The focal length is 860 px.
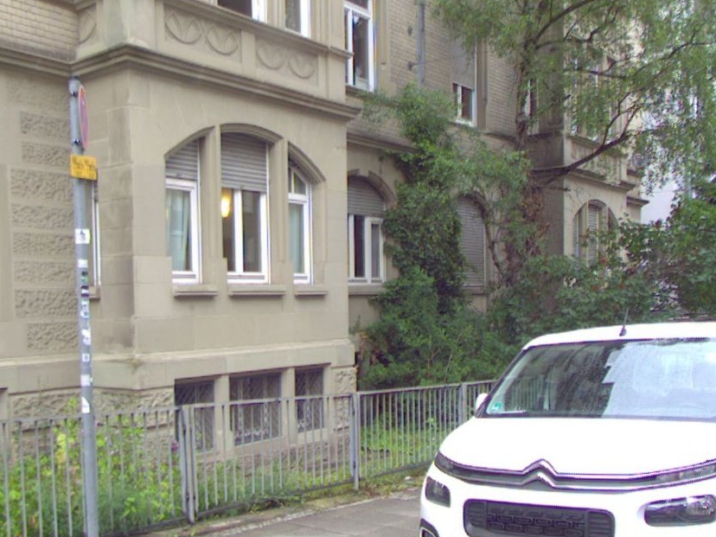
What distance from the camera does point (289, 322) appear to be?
459 inches

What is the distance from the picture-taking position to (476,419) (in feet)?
18.7

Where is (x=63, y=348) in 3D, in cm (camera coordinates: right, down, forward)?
(-347, 89, 973)

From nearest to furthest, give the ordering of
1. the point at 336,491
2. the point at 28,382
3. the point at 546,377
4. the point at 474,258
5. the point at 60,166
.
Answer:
the point at 546,377 → the point at 336,491 → the point at 28,382 → the point at 60,166 → the point at 474,258

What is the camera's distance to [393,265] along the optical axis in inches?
638

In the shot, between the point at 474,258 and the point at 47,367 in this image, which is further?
the point at 474,258

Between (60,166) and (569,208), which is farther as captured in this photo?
(569,208)

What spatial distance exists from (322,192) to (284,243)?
1176 millimetres

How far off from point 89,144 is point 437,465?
120 inches

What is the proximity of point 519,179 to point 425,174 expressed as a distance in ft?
10.3

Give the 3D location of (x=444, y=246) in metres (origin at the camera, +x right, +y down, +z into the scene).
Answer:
(1.64, -0.38, 17.14)

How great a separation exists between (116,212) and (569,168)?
968 centimetres

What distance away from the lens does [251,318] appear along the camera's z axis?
1103 centimetres

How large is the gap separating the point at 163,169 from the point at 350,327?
425cm

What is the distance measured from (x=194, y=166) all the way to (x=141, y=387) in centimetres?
280

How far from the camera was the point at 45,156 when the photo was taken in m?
9.65

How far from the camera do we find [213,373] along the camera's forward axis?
1037 centimetres

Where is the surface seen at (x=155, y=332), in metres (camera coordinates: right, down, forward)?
(-2.32, 0.70, 9.63)

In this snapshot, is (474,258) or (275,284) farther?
(474,258)

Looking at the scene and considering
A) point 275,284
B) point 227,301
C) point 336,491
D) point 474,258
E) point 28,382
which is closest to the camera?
point 336,491

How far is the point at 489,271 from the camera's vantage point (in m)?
19.6

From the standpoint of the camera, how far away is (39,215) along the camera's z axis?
952 centimetres

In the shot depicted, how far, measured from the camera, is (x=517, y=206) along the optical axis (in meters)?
16.6
